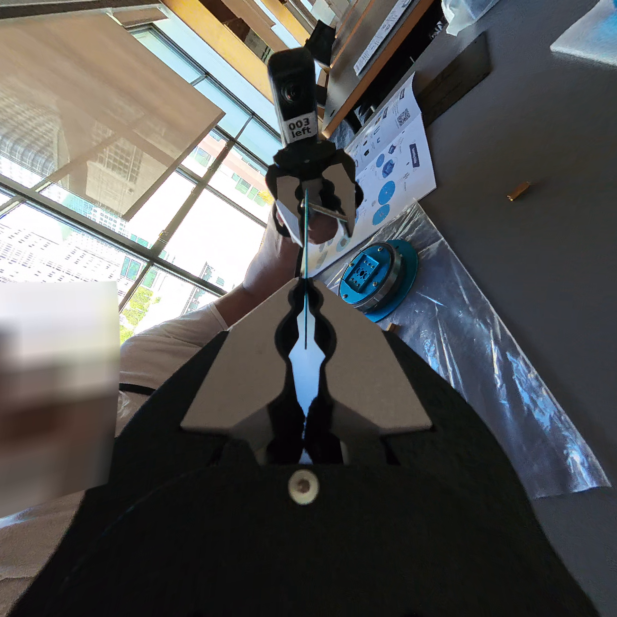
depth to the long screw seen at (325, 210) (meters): 0.230
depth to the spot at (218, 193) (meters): 2.826
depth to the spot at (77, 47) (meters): 2.209
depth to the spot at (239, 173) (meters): 3.333
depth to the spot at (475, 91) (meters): 0.337
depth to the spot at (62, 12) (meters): 2.236
